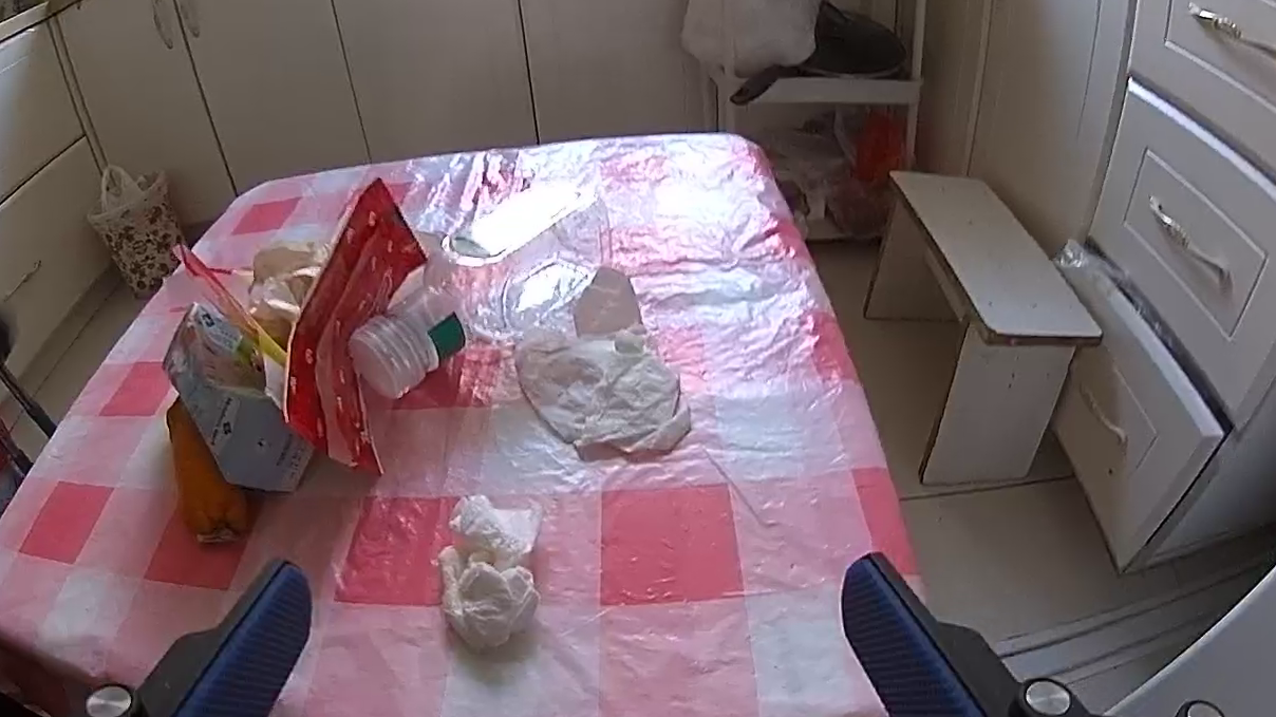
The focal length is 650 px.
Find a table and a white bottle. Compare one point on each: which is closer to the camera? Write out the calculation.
Table: at (681, 692), depth ≈ 20.1 cm
White bottle: at (401, 354), depth ≈ 30.2 cm
Comparison: 20.1 < 30.2
Answer: table
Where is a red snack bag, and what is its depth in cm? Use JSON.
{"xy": [340, 328], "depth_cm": 30.3}
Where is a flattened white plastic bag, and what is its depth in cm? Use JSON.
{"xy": [607, 401], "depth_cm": 30.4}
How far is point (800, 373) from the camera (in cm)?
31.3
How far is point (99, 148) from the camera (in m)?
1.22
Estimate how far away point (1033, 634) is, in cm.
56.5
